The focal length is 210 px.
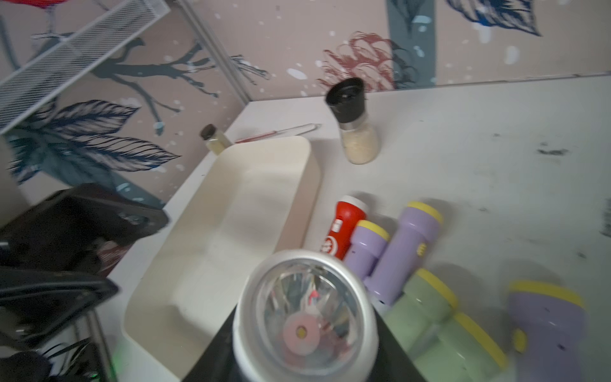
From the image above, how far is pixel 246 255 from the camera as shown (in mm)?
393

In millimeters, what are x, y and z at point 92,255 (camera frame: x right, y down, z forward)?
(-197, 58, 199)

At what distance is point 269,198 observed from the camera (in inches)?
17.71

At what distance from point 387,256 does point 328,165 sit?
0.218 meters

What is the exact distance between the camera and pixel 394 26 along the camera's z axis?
42.8 centimetres

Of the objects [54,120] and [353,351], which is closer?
[353,351]

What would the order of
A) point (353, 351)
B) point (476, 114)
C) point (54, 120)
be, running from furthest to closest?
point (54, 120)
point (476, 114)
point (353, 351)

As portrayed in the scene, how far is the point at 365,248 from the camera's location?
0.895ft

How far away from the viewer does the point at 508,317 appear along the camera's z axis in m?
0.213

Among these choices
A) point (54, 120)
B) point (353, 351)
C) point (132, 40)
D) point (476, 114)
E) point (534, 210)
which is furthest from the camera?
point (132, 40)

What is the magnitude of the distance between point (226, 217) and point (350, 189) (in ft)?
0.893

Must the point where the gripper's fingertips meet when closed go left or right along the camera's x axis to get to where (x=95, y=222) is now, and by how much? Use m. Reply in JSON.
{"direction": "left", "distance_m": 0.197}

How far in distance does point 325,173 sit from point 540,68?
1.294 feet

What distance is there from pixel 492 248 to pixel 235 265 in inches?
14.90

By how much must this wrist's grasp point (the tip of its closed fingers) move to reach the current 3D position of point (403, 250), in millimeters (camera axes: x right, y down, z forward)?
(118, 18, 161)

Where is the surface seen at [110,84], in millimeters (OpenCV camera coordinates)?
(-498, -250, 550)

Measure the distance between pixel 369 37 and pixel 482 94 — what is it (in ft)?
0.804

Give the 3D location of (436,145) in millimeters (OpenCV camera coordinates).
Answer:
(220, -68, 356)

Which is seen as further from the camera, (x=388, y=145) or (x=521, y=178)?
(x=388, y=145)

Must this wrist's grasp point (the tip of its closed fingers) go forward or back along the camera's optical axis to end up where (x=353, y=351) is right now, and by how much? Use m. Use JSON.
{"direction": "back", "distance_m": 0.029}

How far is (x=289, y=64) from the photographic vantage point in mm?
625

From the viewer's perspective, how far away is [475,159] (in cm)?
31.3

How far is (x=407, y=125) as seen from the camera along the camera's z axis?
1.332 ft

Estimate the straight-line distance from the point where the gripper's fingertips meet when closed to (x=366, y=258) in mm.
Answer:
193

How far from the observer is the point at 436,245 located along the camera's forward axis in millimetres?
274

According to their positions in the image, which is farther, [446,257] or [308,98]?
[308,98]

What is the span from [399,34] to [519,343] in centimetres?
48.2
